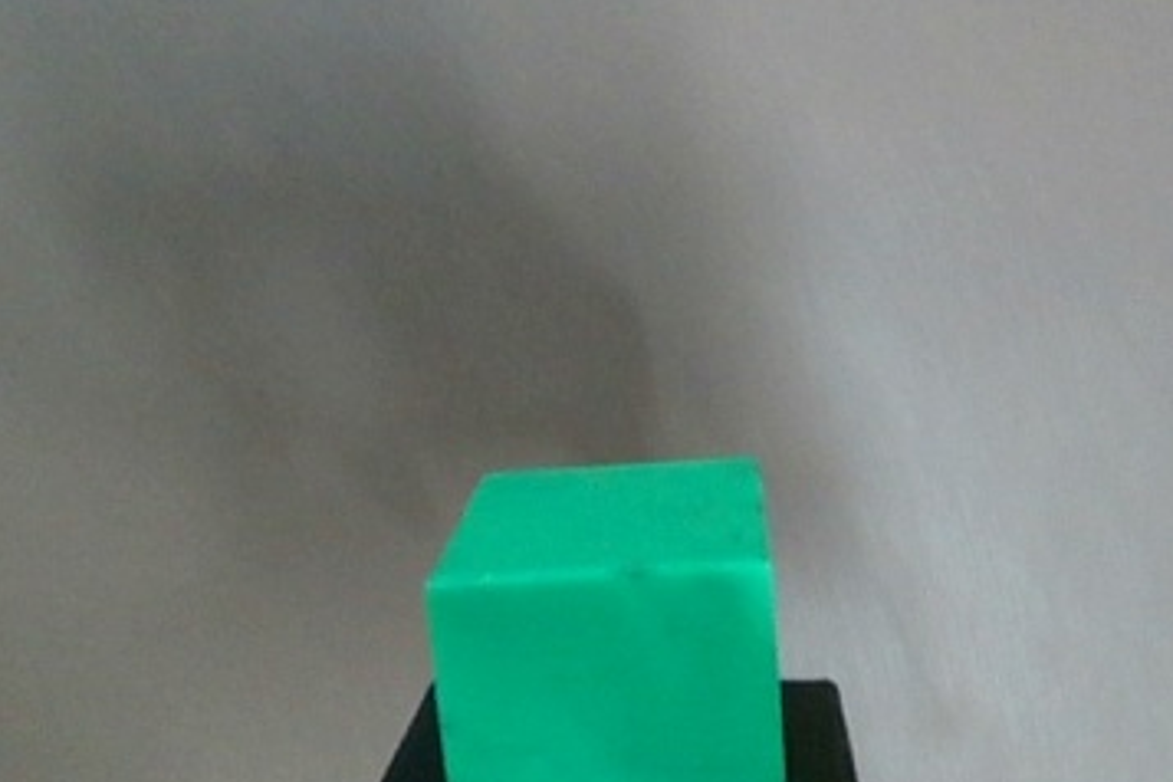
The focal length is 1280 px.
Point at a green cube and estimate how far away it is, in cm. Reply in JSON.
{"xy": [596, 593], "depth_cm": 12.3}
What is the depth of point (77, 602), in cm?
21.2
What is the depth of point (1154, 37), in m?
0.221
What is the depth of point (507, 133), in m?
0.217
